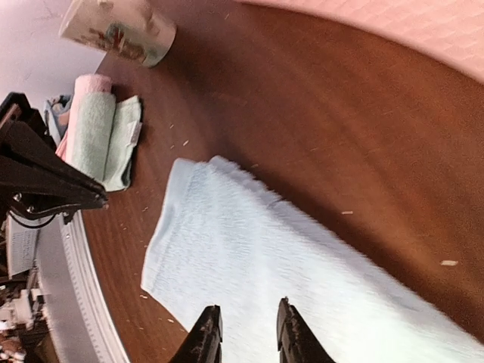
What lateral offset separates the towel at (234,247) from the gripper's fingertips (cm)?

left by 1.1

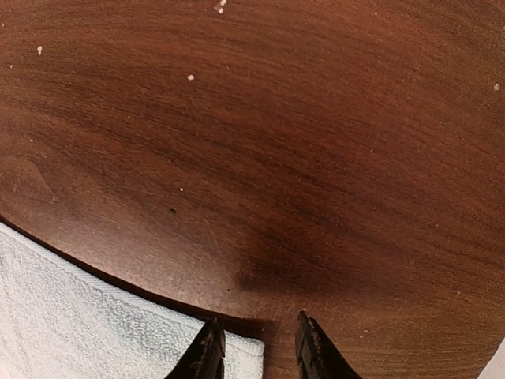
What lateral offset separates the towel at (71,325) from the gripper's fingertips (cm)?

left by 12.0

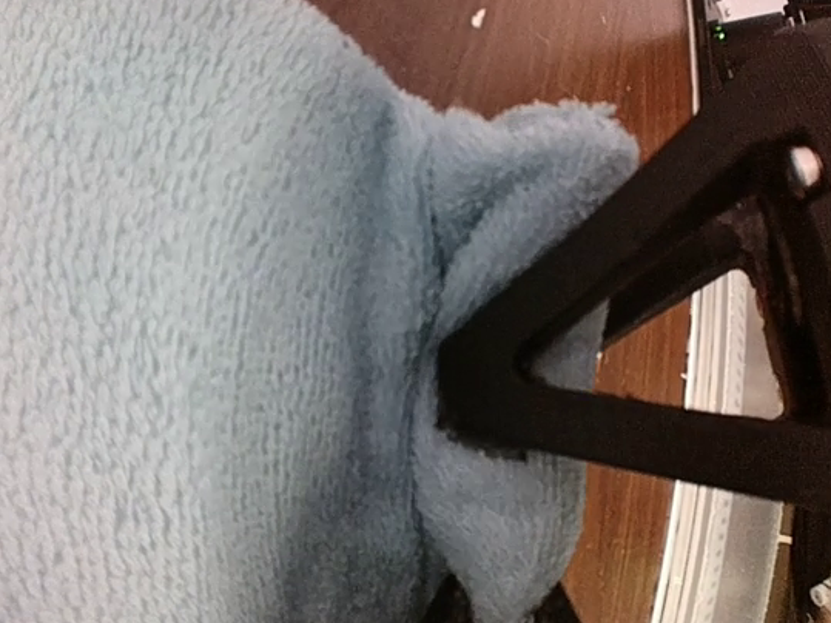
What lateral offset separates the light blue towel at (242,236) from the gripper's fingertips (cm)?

left by 3.3

